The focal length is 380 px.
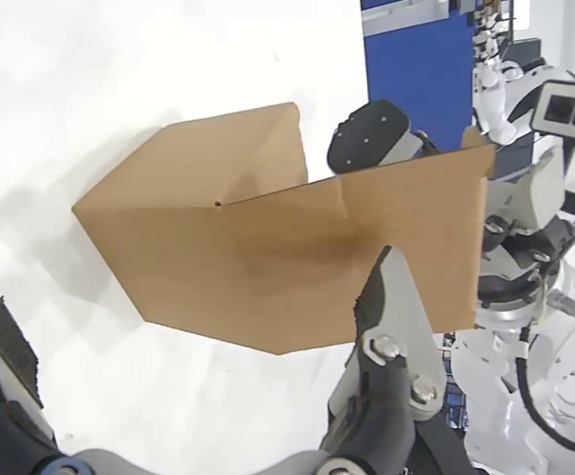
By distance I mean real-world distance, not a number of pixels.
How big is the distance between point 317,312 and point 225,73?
0.617 ft

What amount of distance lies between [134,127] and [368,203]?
0.126 meters

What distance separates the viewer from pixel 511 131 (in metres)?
2.192

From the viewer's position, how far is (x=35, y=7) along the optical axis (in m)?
0.131

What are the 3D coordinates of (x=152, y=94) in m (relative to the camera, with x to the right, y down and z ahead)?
(-0.073, -0.079, 0.195)

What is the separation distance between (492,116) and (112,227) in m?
2.398

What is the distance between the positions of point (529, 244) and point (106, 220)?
22.5cm

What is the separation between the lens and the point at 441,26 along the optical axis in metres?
1.030

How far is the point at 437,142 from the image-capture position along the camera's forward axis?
45.21 inches

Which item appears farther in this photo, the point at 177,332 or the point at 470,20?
the point at 470,20

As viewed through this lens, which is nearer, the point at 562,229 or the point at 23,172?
the point at 23,172

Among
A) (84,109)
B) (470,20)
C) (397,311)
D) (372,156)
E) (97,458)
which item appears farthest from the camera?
(470,20)

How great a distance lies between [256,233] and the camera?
0.134 metres

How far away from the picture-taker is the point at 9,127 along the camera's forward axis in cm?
12.4

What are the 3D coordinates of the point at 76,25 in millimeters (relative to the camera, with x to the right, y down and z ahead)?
(-92, -95, 149)

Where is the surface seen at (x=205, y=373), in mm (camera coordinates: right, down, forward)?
(-56, 95, 254)

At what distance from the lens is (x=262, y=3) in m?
0.304

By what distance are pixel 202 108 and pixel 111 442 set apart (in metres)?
0.204

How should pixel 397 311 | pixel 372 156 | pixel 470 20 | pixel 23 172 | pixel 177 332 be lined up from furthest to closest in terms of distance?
pixel 470 20 > pixel 372 156 > pixel 177 332 > pixel 23 172 > pixel 397 311

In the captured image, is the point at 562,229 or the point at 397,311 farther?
the point at 562,229

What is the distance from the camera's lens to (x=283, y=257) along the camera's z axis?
14.1 cm

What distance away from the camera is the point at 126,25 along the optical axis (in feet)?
0.576

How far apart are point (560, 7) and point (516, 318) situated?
7293mm
